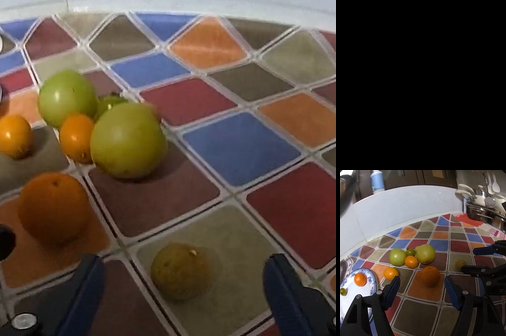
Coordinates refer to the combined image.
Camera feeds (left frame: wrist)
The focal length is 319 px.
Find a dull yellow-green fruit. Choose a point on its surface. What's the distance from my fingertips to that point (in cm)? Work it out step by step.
Where the fingertips would meet: at (186, 260), depth: about 12.9 cm
Dull yellow-green fruit: at (181, 270), depth: about 14.1 cm
Forward = object depth - fingertip depth = 14.1 - 12.9 = 1.2 cm
Right of the fingertips: about -0.2 cm
Down from the fingertips: about 0.8 cm
Straight-line distance = sqrt(forward^2 + right^2 + down^2) = sqrt(1.2^2 + (-0.2)^2 + 0.8^2) = 1.5 cm
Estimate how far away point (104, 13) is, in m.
0.36
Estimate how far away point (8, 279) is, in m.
0.15
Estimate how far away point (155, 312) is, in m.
0.15
